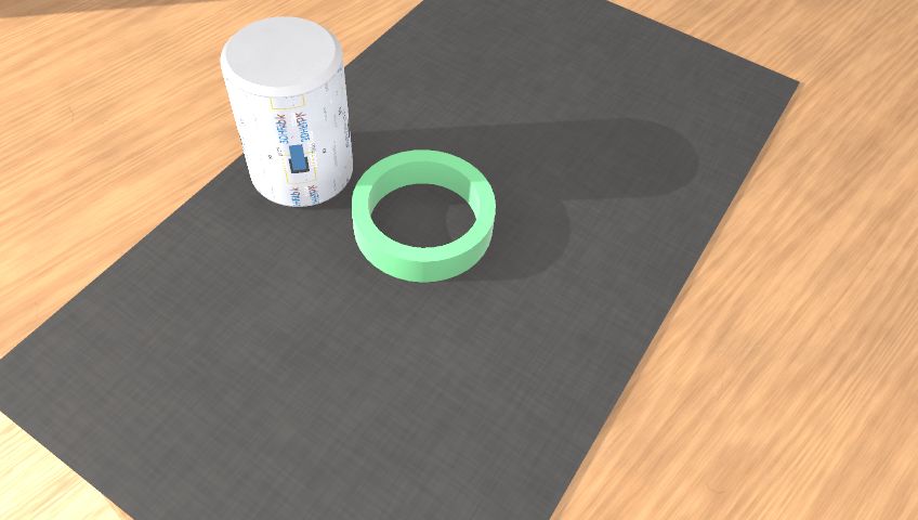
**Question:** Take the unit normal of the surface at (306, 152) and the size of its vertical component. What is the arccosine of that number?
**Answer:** About 90 degrees.

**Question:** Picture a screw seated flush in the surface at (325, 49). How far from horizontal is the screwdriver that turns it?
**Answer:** About 90 degrees.

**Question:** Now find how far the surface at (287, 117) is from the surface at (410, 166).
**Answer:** About 10.5 centimeters.

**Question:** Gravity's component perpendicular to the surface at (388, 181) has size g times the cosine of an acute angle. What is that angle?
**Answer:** About 90 degrees.

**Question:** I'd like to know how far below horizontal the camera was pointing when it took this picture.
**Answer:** About 55 degrees.

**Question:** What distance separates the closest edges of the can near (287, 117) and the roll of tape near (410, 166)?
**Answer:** About 1.5 centimeters.

